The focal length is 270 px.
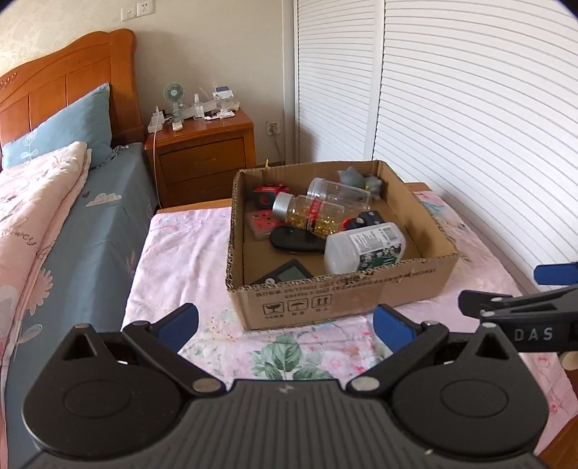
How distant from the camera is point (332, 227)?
33.4cm

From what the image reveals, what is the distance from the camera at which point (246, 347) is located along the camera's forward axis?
267mm

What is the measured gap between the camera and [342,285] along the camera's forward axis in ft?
0.813

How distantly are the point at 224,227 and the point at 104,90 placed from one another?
1.054 metres

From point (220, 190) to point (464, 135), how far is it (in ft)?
3.383

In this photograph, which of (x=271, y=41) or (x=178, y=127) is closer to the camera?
(x=178, y=127)

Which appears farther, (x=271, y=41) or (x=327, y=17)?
(x=271, y=41)

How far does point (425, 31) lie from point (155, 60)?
1214 mm

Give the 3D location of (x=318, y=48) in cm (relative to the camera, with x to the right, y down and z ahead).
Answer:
(14.5, -86.7, 96.6)

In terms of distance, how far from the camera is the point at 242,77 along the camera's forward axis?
1.238 meters

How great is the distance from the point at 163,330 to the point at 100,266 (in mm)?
532

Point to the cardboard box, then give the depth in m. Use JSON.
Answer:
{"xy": [347, 301], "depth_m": 0.267}

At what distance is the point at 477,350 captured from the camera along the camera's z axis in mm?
64

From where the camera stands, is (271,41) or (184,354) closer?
(184,354)

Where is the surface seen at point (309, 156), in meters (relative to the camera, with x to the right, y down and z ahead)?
(0.129, -0.472, 1.419)

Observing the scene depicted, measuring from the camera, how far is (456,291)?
304mm

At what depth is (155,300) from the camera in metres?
0.316

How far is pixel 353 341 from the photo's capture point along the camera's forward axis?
0.885 ft
